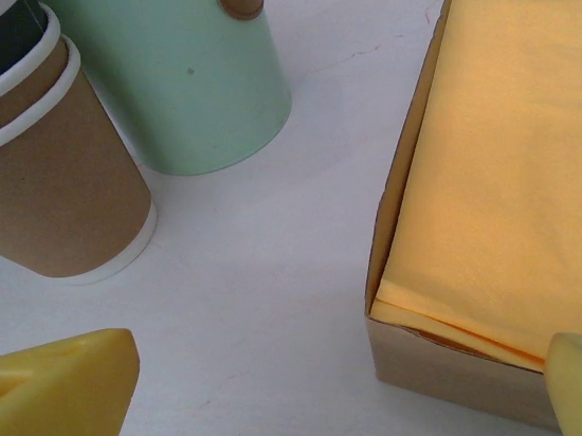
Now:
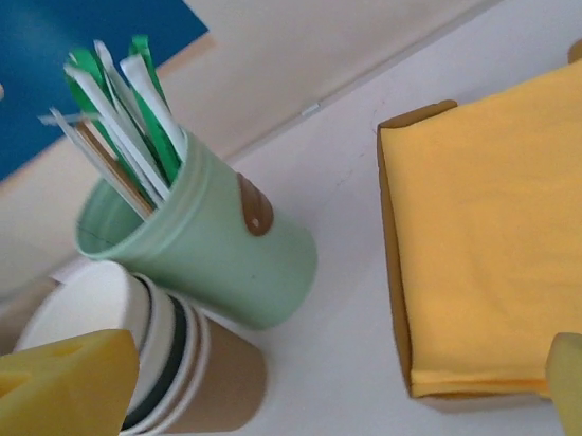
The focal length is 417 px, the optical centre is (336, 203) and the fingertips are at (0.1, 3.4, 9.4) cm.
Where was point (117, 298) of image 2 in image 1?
out of view
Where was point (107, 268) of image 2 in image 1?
out of view
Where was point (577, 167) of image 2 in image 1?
out of view
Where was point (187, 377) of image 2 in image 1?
out of view
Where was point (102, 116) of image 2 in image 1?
out of view
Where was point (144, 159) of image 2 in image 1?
out of view
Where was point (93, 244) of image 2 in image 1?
out of view
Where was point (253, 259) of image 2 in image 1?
[204, 44]
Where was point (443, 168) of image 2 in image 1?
[529, 55]
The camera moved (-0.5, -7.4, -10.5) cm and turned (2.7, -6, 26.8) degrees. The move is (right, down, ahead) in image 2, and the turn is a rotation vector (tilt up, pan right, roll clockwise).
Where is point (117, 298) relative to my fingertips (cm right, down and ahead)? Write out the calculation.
In image 1: out of view, so can't triangulate
Depth by eye ≈ 22.6 cm
Right of the camera = (x − centre x) × depth / focal length = (117 − 336) × 22.6 / 417 = -11.9 cm
Down from the camera = (y − centre y) × depth / focal length = (298 − 203) × 22.6 / 417 = 5.1 cm
From the fingertips = (right, down, depth) − fingertips = (-11.9, 5.1, 22.6) − (0.1, 3.4, 9.4) = (-12.0, 1.7, 13.2) cm
Between the fingers? no
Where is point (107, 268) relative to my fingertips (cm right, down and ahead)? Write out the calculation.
In image 1: out of view, so can't triangulate
Depth by eye ≈ 24.3 cm
Right of the camera ≈ -13.5 cm
Down from the camera ≈ 3.8 cm
From the fingertips = (right, down, depth) − fingertips = (-13.5, 3.8, 24.3) − (0.1, 3.4, 9.4) = (-13.6, 0.4, 14.9) cm
Between the fingers? no
